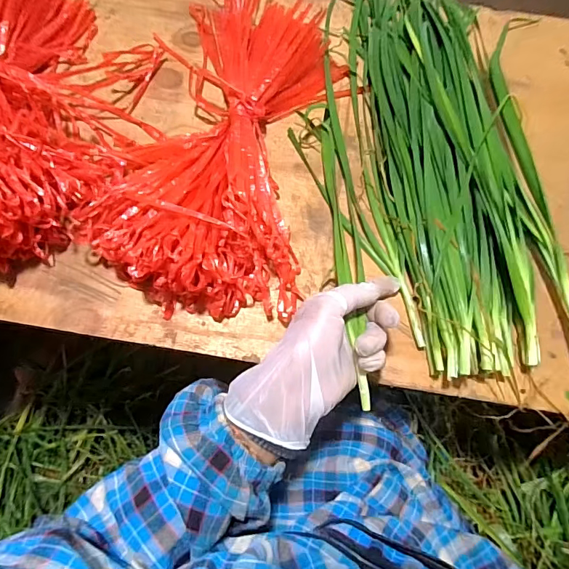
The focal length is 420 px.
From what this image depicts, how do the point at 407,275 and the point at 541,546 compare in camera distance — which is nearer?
the point at 407,275

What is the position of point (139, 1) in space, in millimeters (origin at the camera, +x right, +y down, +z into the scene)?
(-172, -337, 482)

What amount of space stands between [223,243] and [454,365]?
21.3 centimetres

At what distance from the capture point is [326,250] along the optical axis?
393 mm

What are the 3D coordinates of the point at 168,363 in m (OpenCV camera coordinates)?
(-0.259, 0.177, 0.931)

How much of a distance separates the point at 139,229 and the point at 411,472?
0.332m

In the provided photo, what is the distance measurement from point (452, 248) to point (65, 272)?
34.4cm

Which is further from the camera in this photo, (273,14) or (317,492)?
(273,14)

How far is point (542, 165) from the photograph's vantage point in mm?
453

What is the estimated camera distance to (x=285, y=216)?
40.2 cm

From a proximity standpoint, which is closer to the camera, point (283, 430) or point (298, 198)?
point (283, 430)

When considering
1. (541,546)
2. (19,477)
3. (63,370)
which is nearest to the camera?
(541,546)

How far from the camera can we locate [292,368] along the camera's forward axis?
28.7 centimetres

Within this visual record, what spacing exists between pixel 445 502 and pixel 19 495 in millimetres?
714

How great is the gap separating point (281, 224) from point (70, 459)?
67.4 cm

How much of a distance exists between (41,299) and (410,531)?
378 mm

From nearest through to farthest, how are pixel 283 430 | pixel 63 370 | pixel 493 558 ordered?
pixel 283 430
pixel 493 558
pixel 63 370

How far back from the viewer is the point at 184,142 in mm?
389

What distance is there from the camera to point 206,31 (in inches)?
18.15

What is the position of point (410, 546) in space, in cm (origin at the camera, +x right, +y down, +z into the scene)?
(10.2, 21.3, 35.3)

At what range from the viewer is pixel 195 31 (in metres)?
0.464

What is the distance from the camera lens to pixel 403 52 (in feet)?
1.423

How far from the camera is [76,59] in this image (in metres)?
0.444
